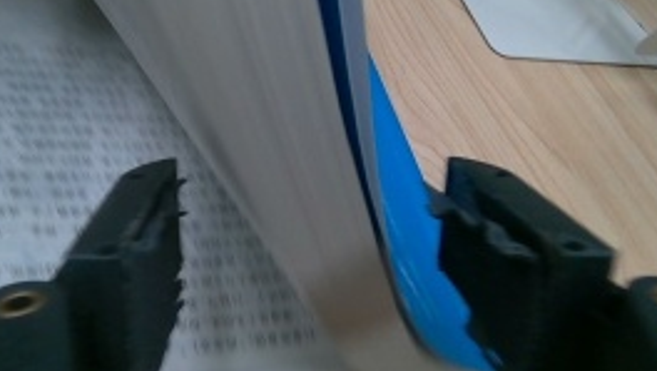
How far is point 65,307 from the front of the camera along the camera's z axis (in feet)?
0.209

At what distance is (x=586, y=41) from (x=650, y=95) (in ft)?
0.158

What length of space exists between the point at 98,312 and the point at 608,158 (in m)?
0.278

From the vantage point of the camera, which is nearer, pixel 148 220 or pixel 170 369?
pixel 148 220

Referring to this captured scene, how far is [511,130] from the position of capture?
0.275 metres

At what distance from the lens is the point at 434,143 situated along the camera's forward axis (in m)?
0.253

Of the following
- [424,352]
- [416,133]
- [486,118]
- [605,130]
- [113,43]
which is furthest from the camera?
[605,130]

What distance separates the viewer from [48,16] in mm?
221

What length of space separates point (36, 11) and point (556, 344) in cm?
23.5

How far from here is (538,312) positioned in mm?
77

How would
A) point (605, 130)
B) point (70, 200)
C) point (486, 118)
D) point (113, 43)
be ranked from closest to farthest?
point (70, 200) < point (113, 43) < point (486, 118) < point (605, 130)

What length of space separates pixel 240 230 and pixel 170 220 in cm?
10.8

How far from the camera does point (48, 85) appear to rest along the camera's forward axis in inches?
7.89

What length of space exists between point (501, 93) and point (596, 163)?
5.6cm

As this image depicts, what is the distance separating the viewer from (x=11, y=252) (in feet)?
0.526

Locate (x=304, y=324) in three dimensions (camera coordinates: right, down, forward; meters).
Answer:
(-0.008, 0.046, 0.181)

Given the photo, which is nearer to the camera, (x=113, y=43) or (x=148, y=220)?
(x=148, y=220)

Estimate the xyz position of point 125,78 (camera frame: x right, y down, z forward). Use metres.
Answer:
(-0.084, -0.044, 0.215)

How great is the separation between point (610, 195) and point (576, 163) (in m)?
0.021

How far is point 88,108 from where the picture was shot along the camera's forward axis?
0.200 meters

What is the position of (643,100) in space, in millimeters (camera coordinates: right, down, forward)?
(179, -49, 329)

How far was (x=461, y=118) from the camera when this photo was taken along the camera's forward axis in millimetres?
269

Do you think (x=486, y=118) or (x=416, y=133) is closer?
(x=416, y=133)
